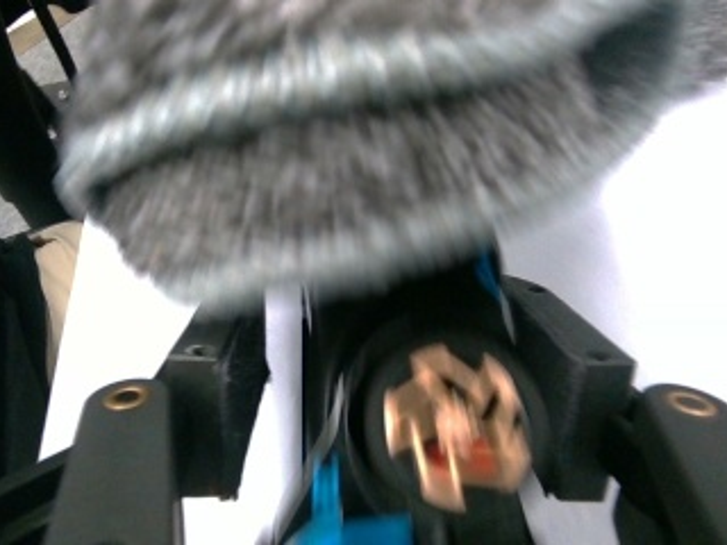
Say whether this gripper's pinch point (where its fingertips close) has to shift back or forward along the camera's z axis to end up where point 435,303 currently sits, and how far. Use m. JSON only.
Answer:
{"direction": "back", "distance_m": 0.029}

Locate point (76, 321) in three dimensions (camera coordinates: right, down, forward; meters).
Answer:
(-0.089, 0.015, 0.146)

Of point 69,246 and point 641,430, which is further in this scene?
point 69,246

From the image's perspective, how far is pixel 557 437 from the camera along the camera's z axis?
0.243 ft

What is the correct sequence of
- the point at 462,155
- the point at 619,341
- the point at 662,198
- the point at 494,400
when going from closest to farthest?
the point at 462,155 < the point at 494,400 < the point at 619,341 < the point at 662,198

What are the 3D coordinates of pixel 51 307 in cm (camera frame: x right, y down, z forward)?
(-17.4, 2.0, 26.1)

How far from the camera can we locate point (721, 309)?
0.434 feet

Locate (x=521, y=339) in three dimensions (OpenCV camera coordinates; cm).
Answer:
(2.6, 1.1, 8.4)

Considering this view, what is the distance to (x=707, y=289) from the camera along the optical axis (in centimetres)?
13.5

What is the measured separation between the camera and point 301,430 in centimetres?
12.1

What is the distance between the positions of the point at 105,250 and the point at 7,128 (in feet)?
1.018

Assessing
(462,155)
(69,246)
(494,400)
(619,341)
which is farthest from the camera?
(69,246)

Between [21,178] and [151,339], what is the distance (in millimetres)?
375

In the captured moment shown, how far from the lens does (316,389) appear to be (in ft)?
0.278

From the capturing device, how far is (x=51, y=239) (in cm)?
28.6

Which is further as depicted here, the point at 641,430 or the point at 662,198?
the point at 662,198

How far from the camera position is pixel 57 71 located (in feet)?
4.160

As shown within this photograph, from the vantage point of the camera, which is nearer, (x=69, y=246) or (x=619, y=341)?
(x=619, y=341)

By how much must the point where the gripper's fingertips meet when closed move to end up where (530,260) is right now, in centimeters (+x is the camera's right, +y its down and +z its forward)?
(4.7, -1.0, 3.2)

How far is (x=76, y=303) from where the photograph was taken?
0.490 feet

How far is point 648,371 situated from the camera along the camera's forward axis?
4.97 inches

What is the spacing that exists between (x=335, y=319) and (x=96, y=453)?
0.044 meters

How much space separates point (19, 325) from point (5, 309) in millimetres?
10

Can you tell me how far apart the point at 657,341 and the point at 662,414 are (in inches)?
2.97

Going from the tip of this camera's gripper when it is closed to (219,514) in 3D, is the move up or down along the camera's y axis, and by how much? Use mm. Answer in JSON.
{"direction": "down", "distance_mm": 52}

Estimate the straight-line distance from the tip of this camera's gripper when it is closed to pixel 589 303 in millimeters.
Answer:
64

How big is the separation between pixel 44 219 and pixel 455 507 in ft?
1.687
